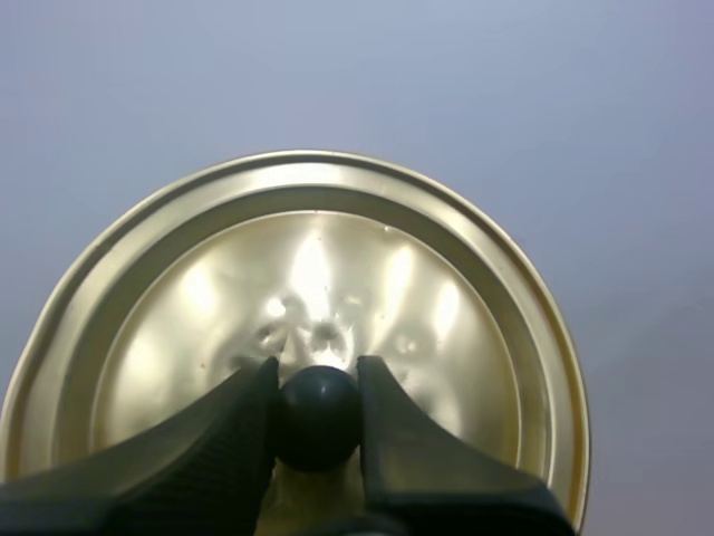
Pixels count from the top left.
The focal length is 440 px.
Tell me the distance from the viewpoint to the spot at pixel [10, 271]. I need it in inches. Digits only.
11.9

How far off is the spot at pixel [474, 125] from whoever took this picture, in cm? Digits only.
31.1

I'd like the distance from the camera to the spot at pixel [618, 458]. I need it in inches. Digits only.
16.1

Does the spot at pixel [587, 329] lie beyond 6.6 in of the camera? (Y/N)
Y

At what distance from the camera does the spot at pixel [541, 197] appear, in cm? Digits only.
33.1

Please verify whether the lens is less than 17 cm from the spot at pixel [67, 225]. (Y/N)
N

